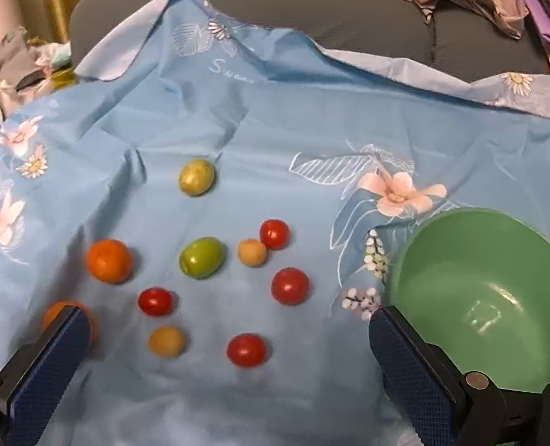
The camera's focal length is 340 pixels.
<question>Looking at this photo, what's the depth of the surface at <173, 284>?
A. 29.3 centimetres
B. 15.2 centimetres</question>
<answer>A. 29.3 centimetres</answer>
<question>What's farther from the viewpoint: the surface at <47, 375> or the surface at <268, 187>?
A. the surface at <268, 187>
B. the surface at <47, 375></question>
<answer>A. the surface at <268, 187></answer>
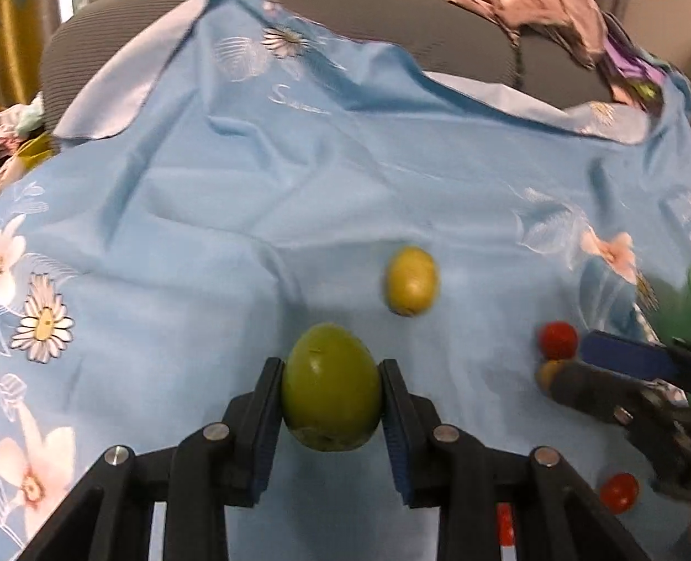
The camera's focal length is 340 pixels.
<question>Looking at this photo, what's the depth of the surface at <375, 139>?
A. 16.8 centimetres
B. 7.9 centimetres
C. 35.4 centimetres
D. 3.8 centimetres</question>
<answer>C. 35.4 centimetres</answer>
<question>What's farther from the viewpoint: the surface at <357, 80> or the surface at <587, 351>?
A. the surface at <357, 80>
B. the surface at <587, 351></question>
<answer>A. the surface at <357, 80></answer>
